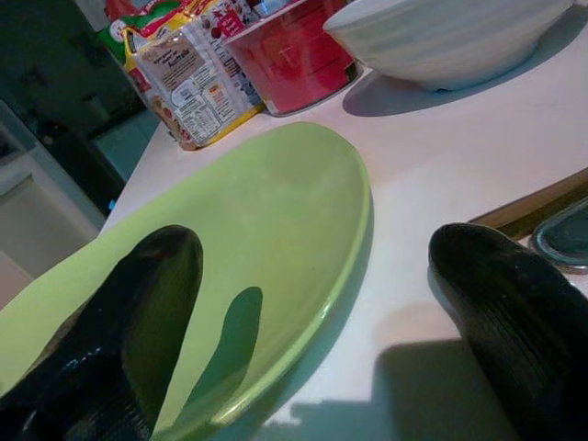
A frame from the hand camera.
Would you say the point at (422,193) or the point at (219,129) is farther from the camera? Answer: The point at (219,129).
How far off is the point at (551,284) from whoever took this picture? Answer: 64 millimeters.
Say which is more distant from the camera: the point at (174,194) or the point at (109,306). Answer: The point at (174,194).
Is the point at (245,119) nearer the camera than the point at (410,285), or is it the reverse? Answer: The point at (410,285).
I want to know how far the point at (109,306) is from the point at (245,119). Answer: 379 millimeters.
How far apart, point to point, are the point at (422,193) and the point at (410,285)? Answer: 50 millimeters.
